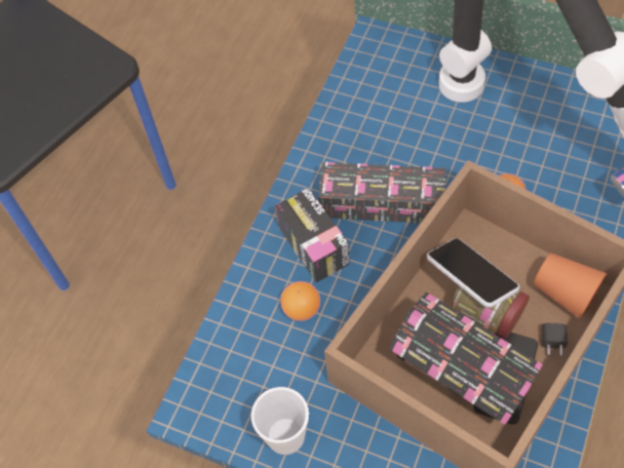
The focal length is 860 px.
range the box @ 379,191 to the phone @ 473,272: 0.22 metres
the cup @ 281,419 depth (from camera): 1.30 metres
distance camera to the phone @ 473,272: 1.31 metres
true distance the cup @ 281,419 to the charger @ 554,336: 0.43 metres
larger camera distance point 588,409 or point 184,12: Point 184,12
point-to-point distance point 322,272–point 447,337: 0.28 metres
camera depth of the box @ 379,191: 1.43 metres
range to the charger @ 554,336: 1.32 metres
